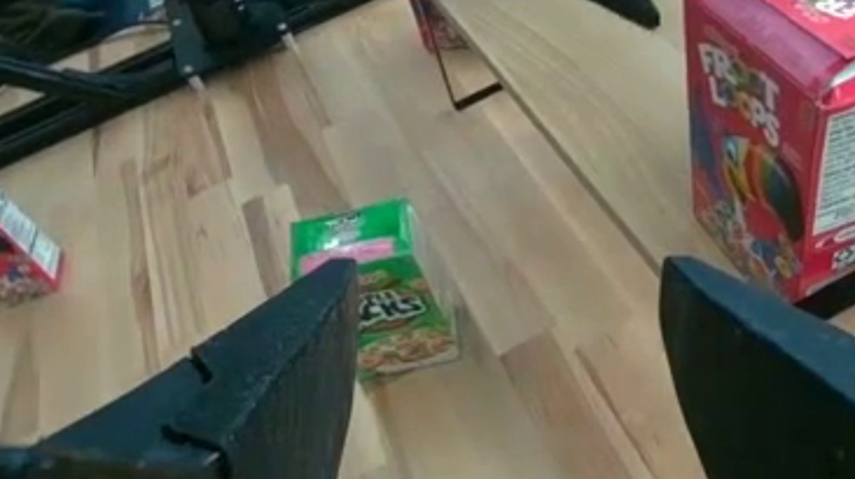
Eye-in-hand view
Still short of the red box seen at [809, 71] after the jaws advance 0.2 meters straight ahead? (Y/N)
N

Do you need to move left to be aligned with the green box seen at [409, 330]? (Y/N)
Y

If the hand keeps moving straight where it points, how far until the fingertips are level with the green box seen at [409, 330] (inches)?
11.9

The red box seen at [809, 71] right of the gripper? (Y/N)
Y

